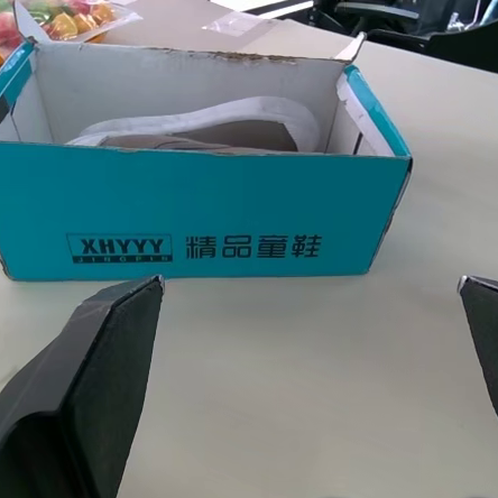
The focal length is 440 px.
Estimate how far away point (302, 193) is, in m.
0.238
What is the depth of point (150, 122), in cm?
28.3
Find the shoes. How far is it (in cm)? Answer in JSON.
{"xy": [199, 128], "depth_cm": 29.0}
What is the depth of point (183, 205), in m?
0.232
